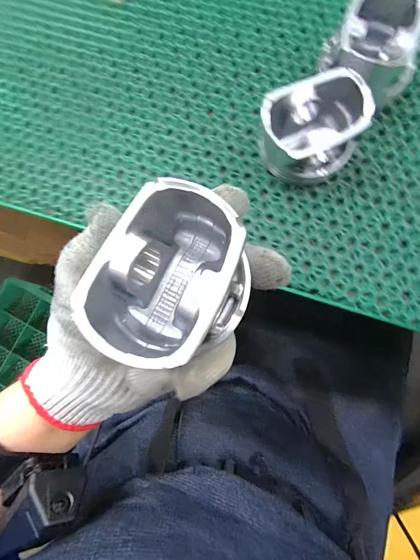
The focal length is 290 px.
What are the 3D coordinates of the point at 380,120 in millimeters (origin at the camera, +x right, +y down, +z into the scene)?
(151, -141, 256)

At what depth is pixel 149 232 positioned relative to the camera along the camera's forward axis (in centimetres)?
13.9

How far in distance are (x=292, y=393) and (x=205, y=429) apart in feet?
0.482

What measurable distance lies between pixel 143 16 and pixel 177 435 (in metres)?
0.418

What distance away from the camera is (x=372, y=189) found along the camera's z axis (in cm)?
25.1

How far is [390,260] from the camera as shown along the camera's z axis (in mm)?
242

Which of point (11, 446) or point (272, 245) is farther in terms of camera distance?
point (272, 245)

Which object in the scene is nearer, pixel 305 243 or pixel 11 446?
pixel 11 446

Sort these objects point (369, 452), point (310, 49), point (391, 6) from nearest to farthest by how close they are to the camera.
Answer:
point (391, 6)
point (310, 49)
point (369, 452)

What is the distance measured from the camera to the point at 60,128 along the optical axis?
0.915 ft

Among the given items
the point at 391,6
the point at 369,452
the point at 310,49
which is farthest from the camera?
the point at 369,452

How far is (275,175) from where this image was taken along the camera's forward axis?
10.19 inches

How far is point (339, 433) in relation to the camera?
34.9cm

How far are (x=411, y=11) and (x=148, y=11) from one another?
231mm

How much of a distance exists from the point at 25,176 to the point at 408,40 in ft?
1.116

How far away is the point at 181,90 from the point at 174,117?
0.090 ft

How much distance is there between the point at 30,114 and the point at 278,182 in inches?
9.81

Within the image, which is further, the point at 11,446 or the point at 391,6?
the point at 391,6

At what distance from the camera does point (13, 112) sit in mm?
283

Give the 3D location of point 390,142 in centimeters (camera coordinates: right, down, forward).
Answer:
(15.9, -12.1, 25.5)

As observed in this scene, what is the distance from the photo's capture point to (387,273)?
24.1 cm

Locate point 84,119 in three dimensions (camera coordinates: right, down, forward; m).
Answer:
(-0.121, -0.154, 0.278)

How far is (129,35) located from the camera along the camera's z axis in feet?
0.937
